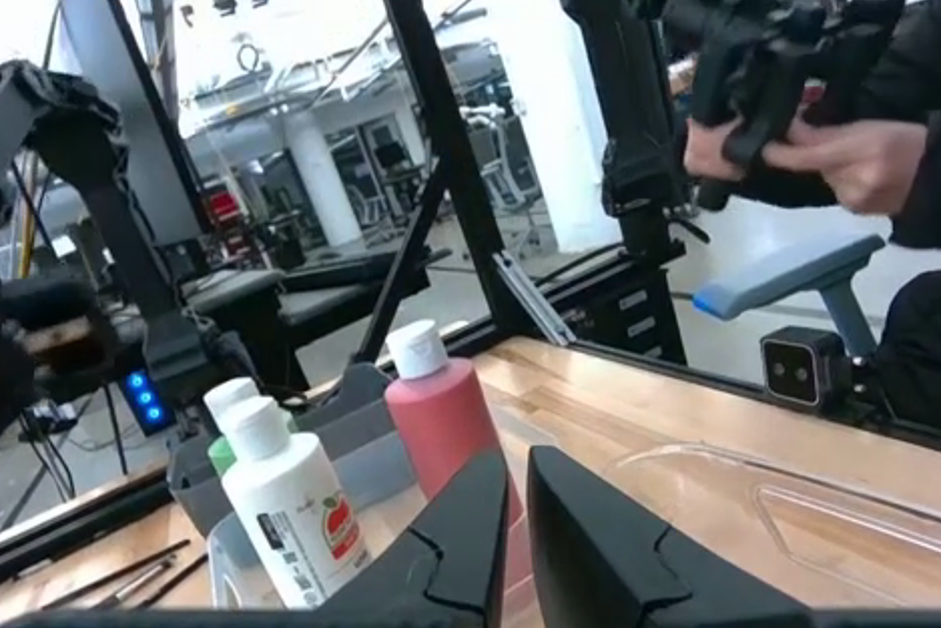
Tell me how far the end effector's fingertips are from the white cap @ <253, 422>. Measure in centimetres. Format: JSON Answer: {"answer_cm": 22}
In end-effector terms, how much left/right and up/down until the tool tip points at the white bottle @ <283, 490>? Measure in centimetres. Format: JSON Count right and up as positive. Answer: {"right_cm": -9, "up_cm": -11}
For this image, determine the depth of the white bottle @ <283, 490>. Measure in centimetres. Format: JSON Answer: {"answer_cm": 30}
